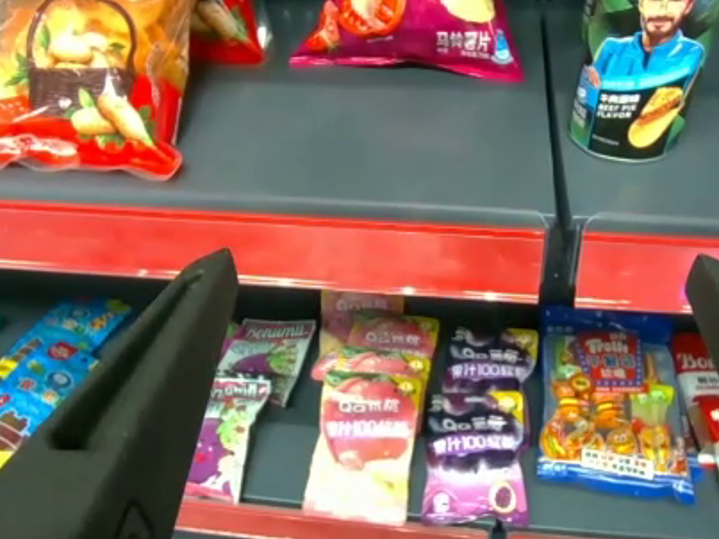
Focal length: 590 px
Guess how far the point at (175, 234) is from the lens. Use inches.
13.7 inches.
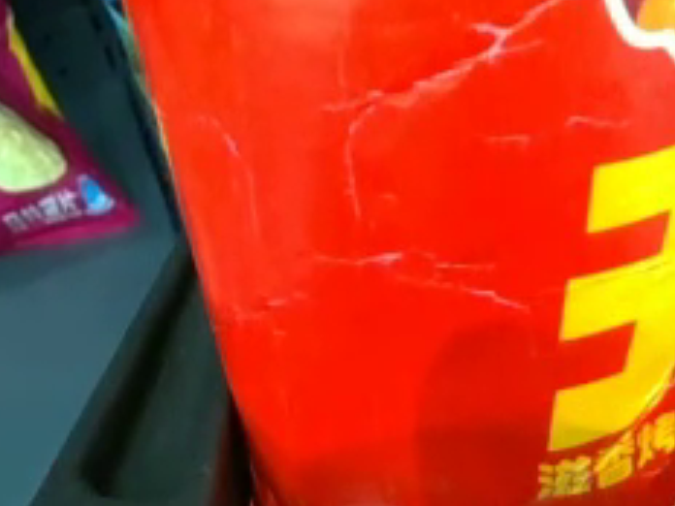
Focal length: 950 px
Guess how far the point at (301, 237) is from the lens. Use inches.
2.8 inches.
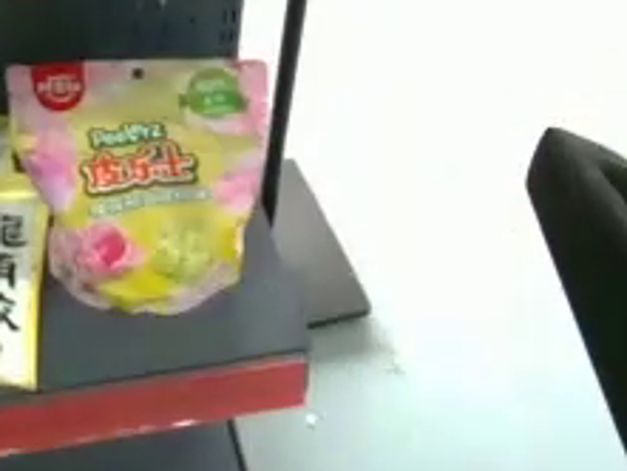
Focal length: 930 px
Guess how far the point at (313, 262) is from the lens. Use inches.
58.7 inches.
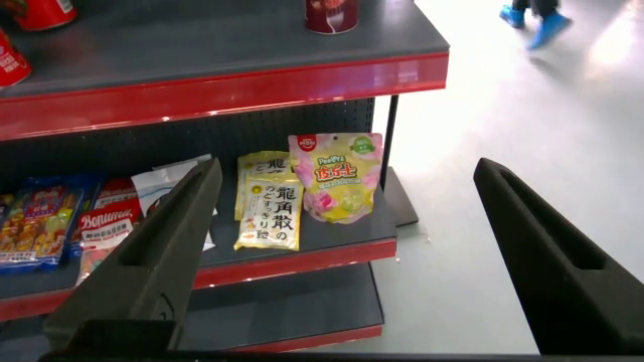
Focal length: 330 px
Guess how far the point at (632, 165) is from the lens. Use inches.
62.8 inches.
